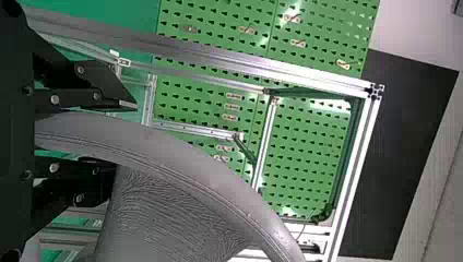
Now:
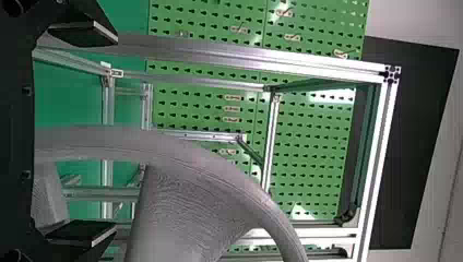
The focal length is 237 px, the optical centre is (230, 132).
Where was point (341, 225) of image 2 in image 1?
[317, 223]
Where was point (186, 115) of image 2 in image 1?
[186, 108]
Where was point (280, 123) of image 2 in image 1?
[277, 126]
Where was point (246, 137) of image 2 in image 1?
[243, 135]
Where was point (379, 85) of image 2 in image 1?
[363, 100]
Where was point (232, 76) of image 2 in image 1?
[235, 76]
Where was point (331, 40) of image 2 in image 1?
[335, 50]
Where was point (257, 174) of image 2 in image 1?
[250, 172]
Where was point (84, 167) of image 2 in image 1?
hidden
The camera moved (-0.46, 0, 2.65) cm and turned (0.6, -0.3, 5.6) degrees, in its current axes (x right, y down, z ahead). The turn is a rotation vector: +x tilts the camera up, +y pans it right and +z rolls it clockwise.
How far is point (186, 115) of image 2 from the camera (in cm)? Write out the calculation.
Match in image 1: (186, 108)
Lens distortion: small
With the camera's turn undone = (186, 108) rotated by (-0.6, 0.3, -5.6) degrees = (185, 115)
Parallax in x = 185 - 186 = -1 px, too small to triangulate
Depth ≈ 105.8 cm
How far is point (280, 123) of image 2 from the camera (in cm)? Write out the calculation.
Match in image 1: (277, 126)
Lens distortion: small
With the camera's turn undone = (277, 126) rotated by (-0.6, 0.3, -5.6) degrees = (278, 124)
Parallax in x = 278 - 280 = -2 px, too small to triangulate
Depth ≈ 113.1 cm
